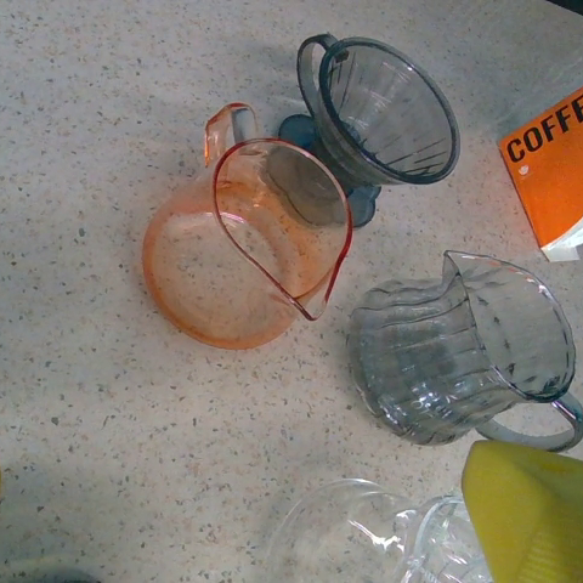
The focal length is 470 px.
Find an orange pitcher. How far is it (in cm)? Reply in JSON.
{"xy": [218, 270], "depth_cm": 29.8}
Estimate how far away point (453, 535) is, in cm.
18.3
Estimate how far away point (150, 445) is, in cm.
24.7
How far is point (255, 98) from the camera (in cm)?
36.2
